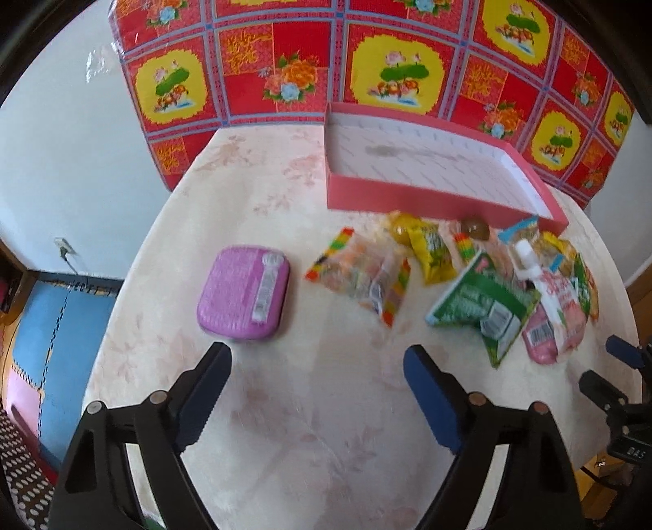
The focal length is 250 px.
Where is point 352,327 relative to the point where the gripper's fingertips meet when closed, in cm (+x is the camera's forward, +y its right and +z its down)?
(1.1, 2.2, -0.5)

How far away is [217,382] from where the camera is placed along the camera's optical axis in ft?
0.307

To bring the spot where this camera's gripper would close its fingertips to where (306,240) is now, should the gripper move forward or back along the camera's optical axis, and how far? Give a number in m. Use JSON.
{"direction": "forward", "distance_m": 0.044}

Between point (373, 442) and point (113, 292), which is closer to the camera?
point (373, 442)

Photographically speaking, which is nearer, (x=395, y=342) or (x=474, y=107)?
(x=395, y=342)

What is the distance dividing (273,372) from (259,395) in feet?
0.050

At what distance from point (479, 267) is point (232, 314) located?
14.4cm

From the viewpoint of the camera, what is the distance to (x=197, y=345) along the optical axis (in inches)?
5.14

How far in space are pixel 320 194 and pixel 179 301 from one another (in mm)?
138

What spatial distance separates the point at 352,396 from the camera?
12.0 centimetres

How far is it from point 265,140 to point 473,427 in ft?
1.002

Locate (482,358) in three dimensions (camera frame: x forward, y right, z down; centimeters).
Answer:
(12.8, 10.9, 5.3)

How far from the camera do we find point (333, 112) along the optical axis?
0.858 feet

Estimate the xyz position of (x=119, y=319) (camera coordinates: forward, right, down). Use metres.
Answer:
(0.134, -0.138, 0.030)

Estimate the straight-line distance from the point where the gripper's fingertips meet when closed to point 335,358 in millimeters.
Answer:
15

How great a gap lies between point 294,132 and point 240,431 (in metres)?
0.300

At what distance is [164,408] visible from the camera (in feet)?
0.201

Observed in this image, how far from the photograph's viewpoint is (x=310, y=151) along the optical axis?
0.792ft

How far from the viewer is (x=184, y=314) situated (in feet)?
0.461

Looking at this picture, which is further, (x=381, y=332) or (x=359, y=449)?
(x=381, y=332)

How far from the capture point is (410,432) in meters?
0.108

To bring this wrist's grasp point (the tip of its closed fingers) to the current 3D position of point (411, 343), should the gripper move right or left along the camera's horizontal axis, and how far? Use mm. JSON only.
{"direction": "right", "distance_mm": 57}

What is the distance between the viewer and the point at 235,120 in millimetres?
281

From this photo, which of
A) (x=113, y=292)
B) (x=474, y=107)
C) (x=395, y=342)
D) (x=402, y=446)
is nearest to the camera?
(x=402, y=446)

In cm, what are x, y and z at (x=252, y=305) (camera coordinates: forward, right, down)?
(12.9, -3.4, 1.6)

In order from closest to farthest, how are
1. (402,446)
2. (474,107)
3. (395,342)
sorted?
1. (402,446)
2. (395,342)
3. (474,107)

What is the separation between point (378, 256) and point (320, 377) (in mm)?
76
